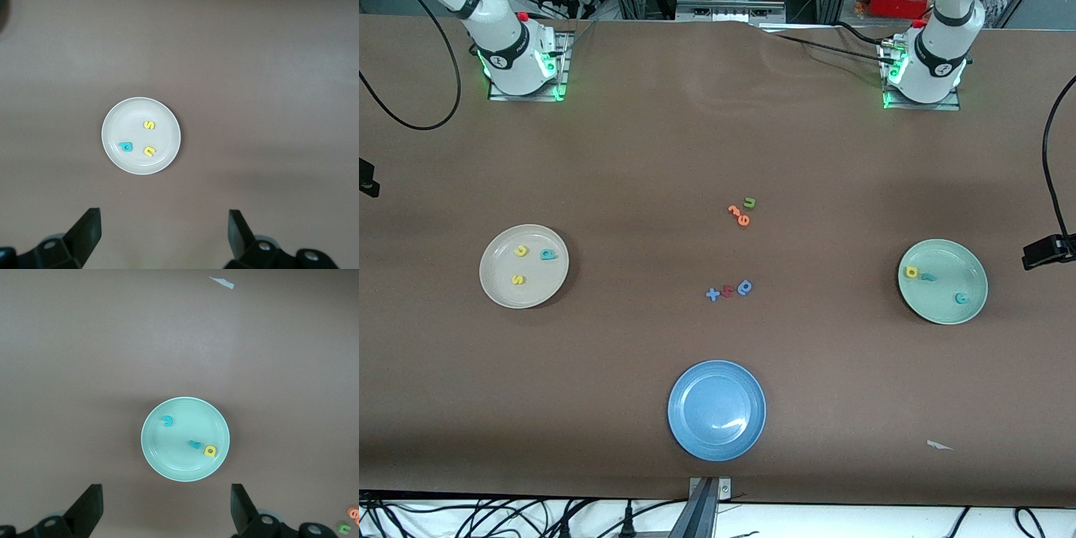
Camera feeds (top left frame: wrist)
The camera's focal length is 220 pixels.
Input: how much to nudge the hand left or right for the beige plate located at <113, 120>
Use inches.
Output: 6.2 inches to the left
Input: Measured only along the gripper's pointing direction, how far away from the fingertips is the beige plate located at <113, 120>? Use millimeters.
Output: 393 millimeters
